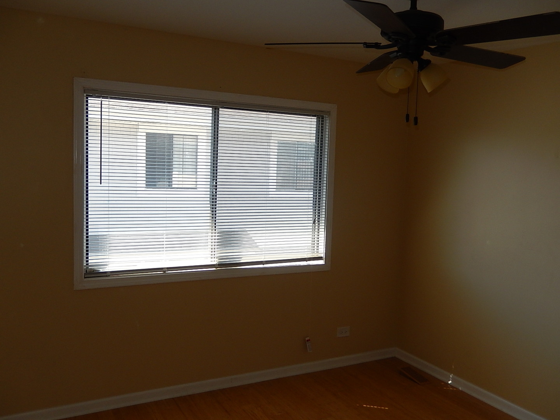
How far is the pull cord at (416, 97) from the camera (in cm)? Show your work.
Edges: (417, 70), (415, 125)
Real size: about 21.0 cm
Apparent size = sqrt((417 - 415)^2 + (125 - 70)^2) = 55 px
Focal length: about 520 px
Distance = focal length * real size / apparent size = 520 * 21.0 / 55 = 198.5 cm
